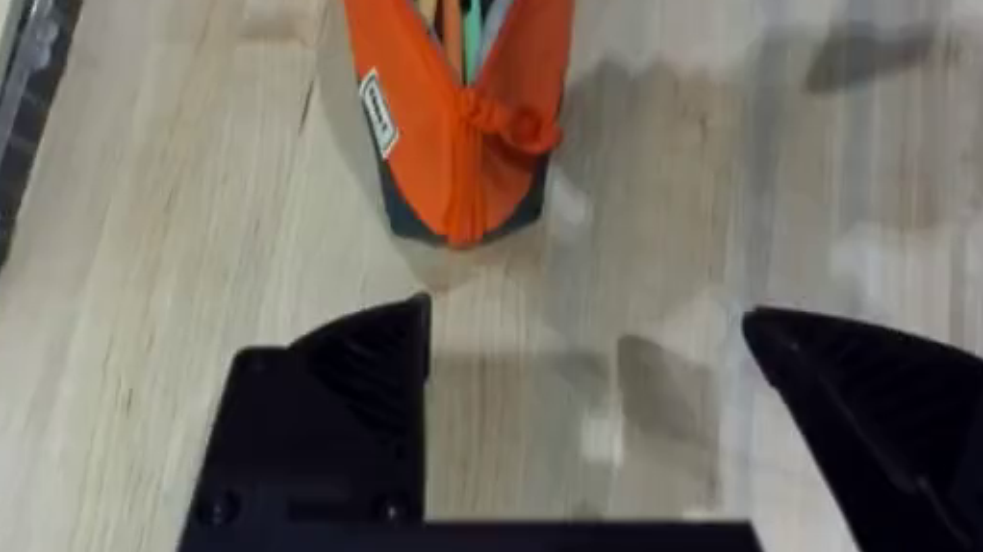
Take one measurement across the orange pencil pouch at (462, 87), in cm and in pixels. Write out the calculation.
Actual size ≈ 9.6 cm
Opposite edges: (360, 87), (562, 87)
Apparent size = 562 - 360 = 202 px
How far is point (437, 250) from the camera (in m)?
0.360
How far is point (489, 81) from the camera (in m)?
0.279
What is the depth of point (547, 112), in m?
0.324
